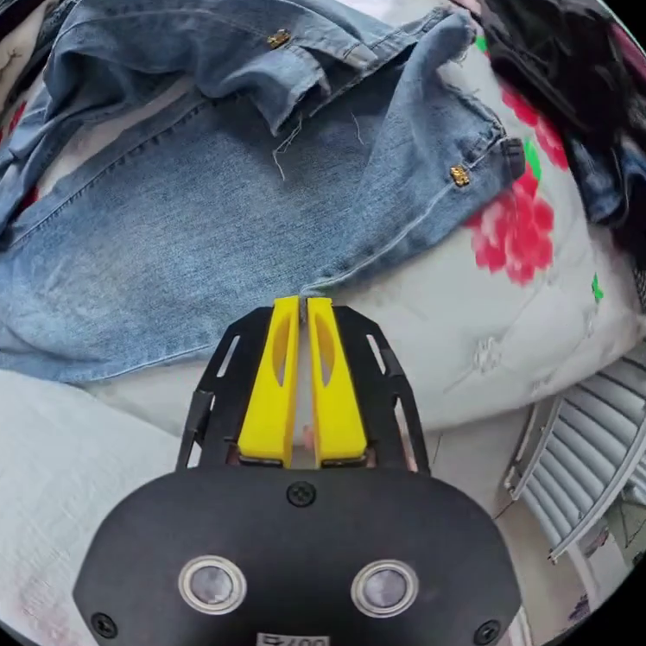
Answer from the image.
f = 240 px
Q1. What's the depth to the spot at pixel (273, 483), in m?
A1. about 0.048 m

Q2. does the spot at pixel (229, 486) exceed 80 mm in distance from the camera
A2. no

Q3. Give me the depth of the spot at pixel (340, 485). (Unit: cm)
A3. about 4.8 cm

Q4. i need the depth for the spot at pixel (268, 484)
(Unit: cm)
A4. about 4.7 cm

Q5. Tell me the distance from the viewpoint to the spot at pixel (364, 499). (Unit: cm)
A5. about 4.6 cm

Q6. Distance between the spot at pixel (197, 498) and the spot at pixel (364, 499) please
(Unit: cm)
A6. about 3.7 cm

